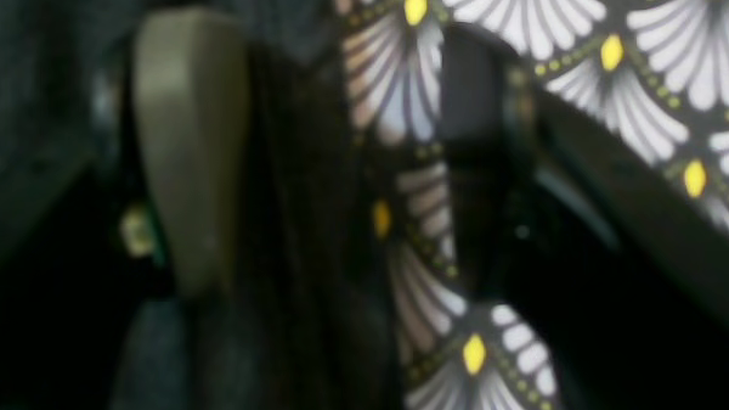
- How far is the spot at pixel (462, 20) beyond the spot at pixel (473, 63) as seen from the camera? Tell me briefly.
- Around 28 mm deeper.
- Let me know the depth of the spot at pixel (695, 114). Tell me briefly.
- About 130 mm.
- Tell me the distance between the spot at pixel (473, 63) and the spot at pixel (695, 114). Tell me briefly.
- Close to 60 mm.
- Give me the range from the camera to the spot at pixel (100, 46). Answer in a sentence.
- It's about 103 mm away.
- how far is it the spot at pixel (462, 20) to the spot at pixel (100, 46)
Tell me briefly.
- Around 65 mm.
- Which is the more distant of the spot at pixel (531, 181) and the spot at pixel (718, 18)? Answer in a sentence.
- The spot at pixel (718, 18) is further.
- distance from camera to the spot at pixel (26, 85)? Answer in a sentence.
- It's roughly 101 mm from the lens.
- How far apart are the spot at pixel (718, 18) and the spot at pixel (26, 85) in real space, point to point? Answer in a sentence.
- That's roughly 127 mm.
